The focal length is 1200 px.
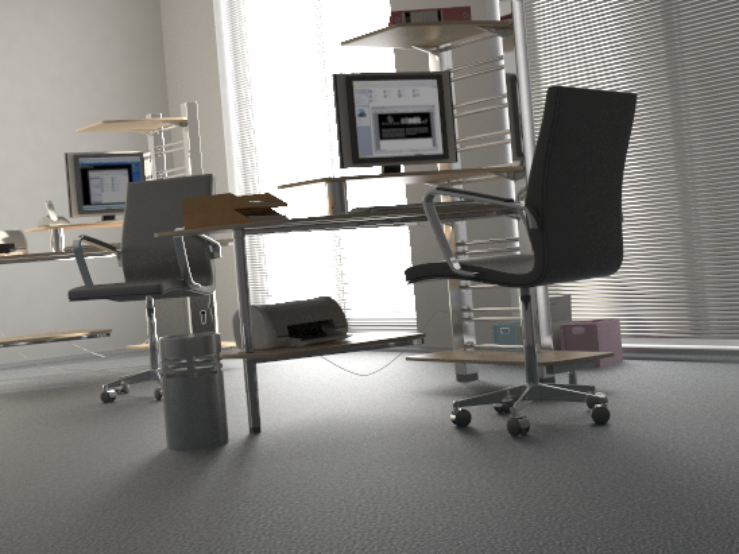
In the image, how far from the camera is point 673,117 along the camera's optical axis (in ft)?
17.5

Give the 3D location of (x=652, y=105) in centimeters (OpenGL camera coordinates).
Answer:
(128, 78, -542)

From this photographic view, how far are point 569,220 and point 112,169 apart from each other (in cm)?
397

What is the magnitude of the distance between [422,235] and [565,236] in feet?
10.0

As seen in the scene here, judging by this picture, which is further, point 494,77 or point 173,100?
point 173,100

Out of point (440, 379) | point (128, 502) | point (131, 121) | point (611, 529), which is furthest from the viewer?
point (131, 121)

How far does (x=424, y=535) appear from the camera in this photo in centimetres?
252

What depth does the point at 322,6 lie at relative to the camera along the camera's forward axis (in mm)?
7421

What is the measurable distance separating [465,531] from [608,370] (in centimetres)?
280

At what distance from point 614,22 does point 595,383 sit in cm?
182

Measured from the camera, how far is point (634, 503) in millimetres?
2655

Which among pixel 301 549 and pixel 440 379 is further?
pixel 440 379

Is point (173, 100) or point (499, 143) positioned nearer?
point (499, 143)

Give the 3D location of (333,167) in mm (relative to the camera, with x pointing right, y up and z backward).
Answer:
(-230, 703, -7675)

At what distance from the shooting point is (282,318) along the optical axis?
14.1ft

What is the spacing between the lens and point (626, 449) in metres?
3.30

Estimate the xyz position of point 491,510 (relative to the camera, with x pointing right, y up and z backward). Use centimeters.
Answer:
(27, -52, -270)

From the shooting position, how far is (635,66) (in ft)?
18.0

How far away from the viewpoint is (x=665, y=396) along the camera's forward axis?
4.24 meters

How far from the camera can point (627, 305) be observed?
5642mm

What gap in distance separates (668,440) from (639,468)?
1.30 ft

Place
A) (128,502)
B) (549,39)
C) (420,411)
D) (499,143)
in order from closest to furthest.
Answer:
(128,502) < (420,411) < (499,143) < (549,39)

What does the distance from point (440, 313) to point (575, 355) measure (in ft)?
6.89
